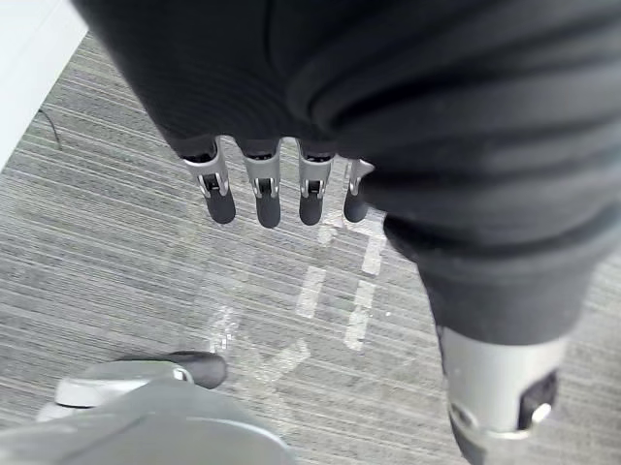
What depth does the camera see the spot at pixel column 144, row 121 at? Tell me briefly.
The range from the camera to the spot at pixel column 144, row 121 is 577 millimeters.
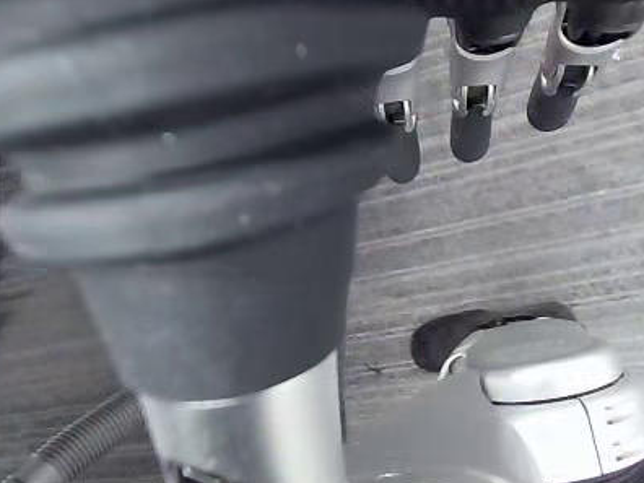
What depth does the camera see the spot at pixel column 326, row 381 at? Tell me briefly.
The range from the camera to the spot at pixel column 326, row 381 is 62 millimeters.
